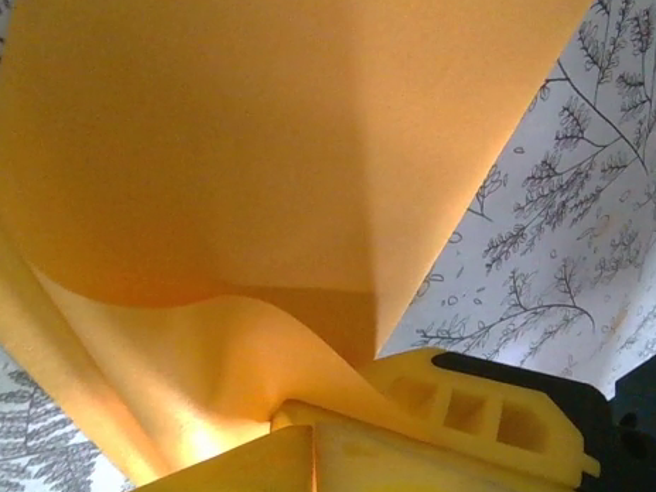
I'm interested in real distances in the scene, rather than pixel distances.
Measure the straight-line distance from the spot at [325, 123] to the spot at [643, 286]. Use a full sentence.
A straight line from the spot at [325, 123] to the spot at [643, 286] would be 24 cm long.

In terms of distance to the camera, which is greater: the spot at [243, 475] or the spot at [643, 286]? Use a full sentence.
As for the spot at [243, 475] and the spot at [643, 286], the farther away is the spot at [643, 286].

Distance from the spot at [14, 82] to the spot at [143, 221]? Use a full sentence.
Measured point to point, the spot at [143, 221] and the spot at [14, 82] are 3 cm apart.

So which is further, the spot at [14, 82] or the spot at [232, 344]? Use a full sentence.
In terms of distance to the camera, between the spot at [14, 82] and the spot at [232, 344] the larger belongs to the spot at [232, 344].

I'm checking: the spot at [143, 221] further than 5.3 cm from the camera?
yes

